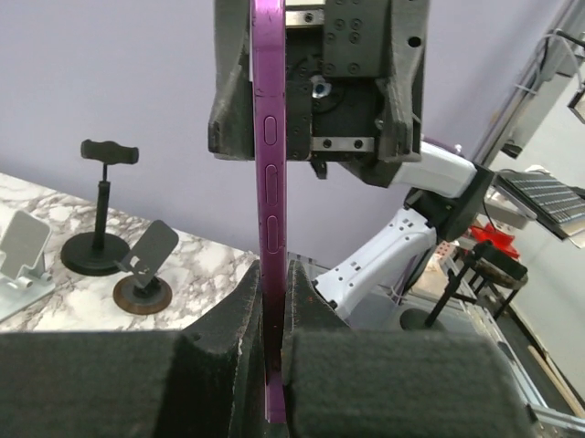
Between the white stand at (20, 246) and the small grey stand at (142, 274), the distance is 6.5 in.
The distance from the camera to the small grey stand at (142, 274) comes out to 22.1 in.
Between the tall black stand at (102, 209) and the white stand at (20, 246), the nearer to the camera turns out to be the white stand.
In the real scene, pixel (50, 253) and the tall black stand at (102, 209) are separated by 5.0 in, point to point.
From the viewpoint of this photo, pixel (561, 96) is 104.3 in away.
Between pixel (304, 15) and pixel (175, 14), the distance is 20.6 in.
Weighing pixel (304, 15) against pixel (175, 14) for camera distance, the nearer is pixel (304, 15).
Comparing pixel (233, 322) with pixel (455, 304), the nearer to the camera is pixel (233, 322).
